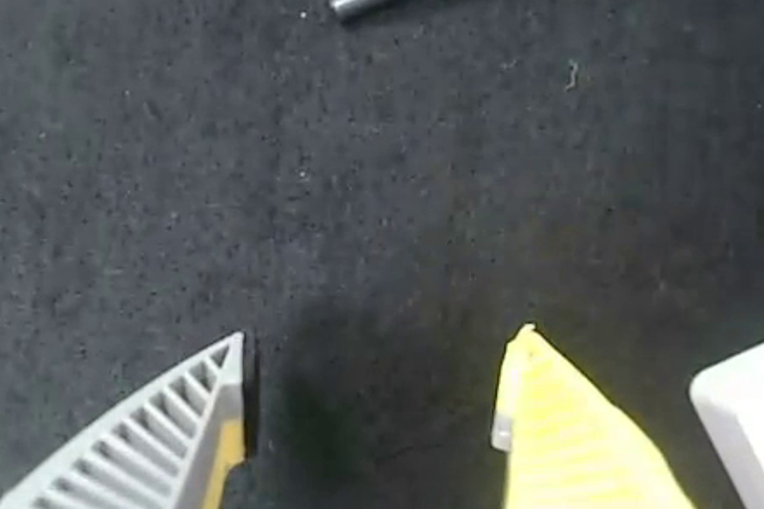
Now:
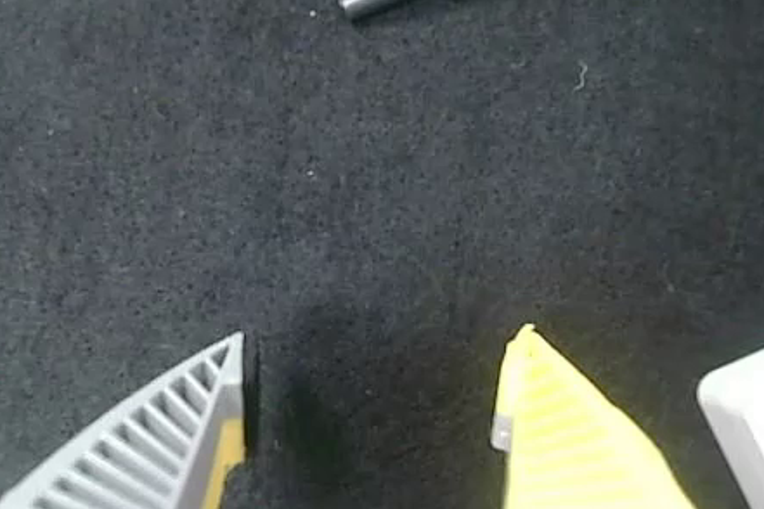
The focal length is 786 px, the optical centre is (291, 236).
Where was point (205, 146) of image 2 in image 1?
[197, 148]
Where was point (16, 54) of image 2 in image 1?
[8, 57]
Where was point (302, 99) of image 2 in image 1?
[293, 100]
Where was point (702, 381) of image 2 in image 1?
[695, 379]
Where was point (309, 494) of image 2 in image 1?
[304, 495]
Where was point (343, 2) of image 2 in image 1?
[334, 3]
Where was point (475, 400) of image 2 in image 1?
[469, 399]
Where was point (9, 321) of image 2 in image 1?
[3, 324]
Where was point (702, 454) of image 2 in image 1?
[696, 451]
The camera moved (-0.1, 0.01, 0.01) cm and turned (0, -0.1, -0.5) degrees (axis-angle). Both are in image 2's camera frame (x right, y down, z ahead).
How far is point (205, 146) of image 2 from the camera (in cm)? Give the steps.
In image 1: (197, 148)
Lens distortion: small
Corrected for the turn = (197, 148) rotated by (0, 0.1, 0.5) degrees = (199, 147)
Disparity in x = 199 - 205 = -6 px, too small to triangulate
Depth ≈ 13.6 cm
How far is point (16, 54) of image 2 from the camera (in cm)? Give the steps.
In image 1: (8, 57)
Lens distortion: small
Corrected for the turn = (8, 57) rotated by (0, 0.1, 0.5) degrees = (11, 55)
Disparity in x = 11 - 16 = -5 px, too small to triangulate
Depth ≈ 14.1 cm
